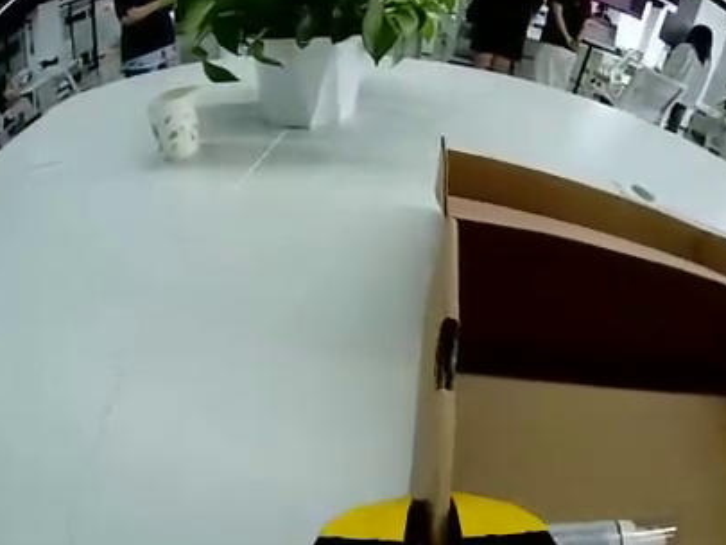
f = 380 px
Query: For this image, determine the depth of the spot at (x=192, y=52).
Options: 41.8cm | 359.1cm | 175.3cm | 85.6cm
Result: 41.8cm
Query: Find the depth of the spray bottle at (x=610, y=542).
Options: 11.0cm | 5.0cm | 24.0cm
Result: 11.0cm
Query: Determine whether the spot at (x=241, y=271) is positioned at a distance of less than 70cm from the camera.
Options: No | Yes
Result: Yes
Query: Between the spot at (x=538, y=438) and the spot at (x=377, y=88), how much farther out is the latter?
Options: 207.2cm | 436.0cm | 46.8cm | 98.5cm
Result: 46.8cm
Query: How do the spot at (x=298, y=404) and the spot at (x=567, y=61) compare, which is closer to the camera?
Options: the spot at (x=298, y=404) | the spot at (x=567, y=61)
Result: the spot at (x=298, y=404)
